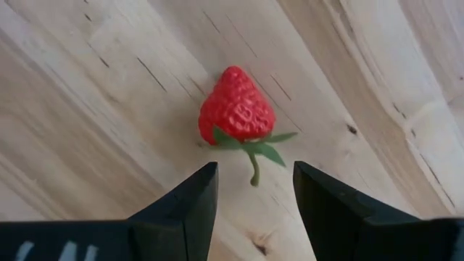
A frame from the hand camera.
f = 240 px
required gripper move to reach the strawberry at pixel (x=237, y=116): 0.010 metres to the left / 0.026 metres up / 0.001 metres forward
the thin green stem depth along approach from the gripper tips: 0.020 metres
